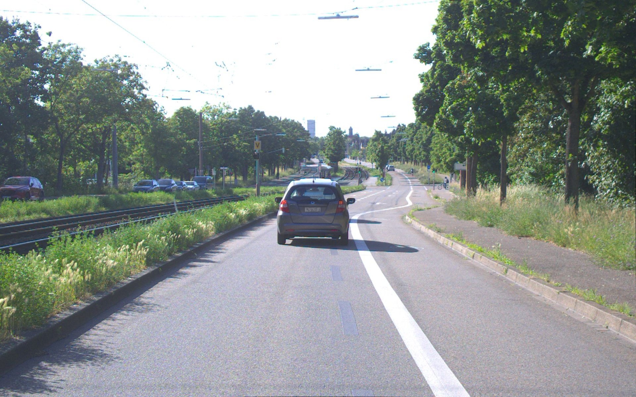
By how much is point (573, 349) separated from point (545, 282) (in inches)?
226

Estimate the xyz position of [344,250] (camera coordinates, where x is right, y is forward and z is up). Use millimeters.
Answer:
(596, 23968, -1180)

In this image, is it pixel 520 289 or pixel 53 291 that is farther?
pixel 520 289

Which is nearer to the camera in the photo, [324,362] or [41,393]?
[41,393]

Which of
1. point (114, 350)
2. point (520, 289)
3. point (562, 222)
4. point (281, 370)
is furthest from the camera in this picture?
point (562, 222)

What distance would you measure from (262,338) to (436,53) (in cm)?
4275

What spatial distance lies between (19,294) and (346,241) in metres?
17.4

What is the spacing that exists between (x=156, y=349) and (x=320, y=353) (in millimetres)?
1456

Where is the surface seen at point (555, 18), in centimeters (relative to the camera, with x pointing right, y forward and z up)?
(327, 1551, 239)

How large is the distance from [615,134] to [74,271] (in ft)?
92.6

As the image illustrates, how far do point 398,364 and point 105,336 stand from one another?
311 centimetres

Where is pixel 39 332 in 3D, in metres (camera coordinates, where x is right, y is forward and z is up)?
(-2.44, 10.03, -1.21)

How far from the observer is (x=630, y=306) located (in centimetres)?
1230

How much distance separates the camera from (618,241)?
753 inches

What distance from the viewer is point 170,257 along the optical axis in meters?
18.9

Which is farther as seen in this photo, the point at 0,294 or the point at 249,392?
the point at 0,294

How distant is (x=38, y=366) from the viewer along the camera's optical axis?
9136mm

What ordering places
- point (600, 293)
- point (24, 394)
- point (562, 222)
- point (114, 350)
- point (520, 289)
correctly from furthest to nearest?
point (562, 222)
point (520, 289)
point (600, 293)
point (114, 350)
point (24, 394)

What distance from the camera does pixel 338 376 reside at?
346 inches

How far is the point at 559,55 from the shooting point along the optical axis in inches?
995

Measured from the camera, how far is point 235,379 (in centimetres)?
869

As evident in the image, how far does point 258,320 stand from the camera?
12180mm

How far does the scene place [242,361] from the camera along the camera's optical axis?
9.47 metres
